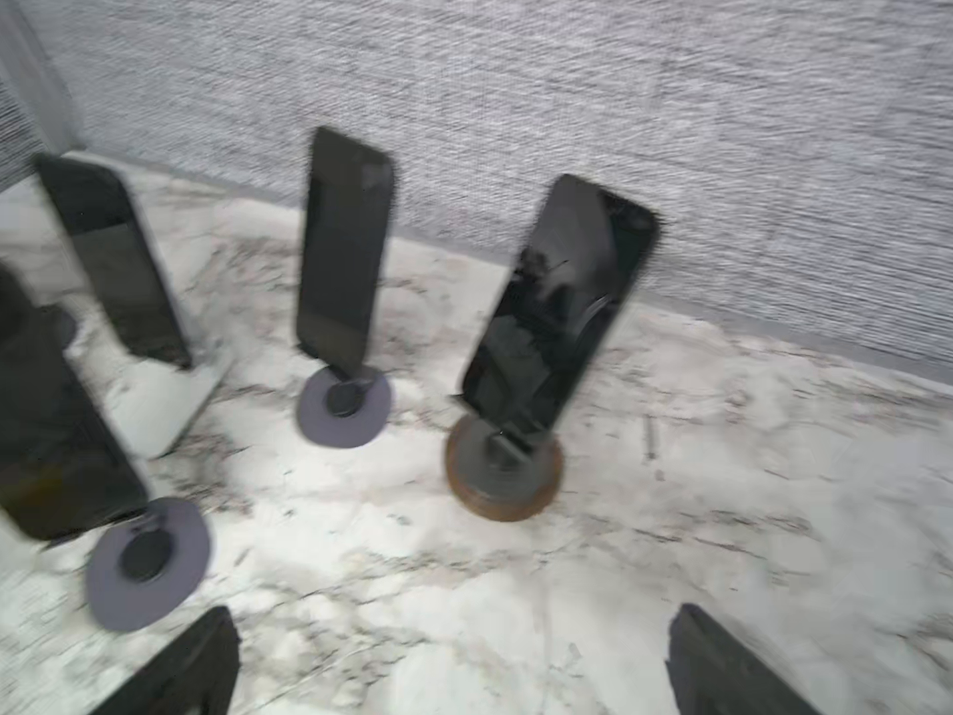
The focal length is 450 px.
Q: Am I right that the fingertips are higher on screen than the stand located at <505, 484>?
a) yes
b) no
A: b) no
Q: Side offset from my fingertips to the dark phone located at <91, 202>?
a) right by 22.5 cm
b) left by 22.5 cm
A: b) left by 22.5 cm
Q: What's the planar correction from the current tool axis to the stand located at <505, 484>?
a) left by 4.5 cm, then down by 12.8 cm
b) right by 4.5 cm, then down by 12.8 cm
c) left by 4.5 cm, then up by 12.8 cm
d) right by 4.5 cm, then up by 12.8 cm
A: b) right by 4.5 cm, then down by 12.8 cm
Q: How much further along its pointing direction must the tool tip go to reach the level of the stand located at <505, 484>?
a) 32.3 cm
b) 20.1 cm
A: b) 20.1 cm
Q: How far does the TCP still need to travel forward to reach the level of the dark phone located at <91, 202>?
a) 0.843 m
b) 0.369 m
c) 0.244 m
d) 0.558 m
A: c) 0.244 m
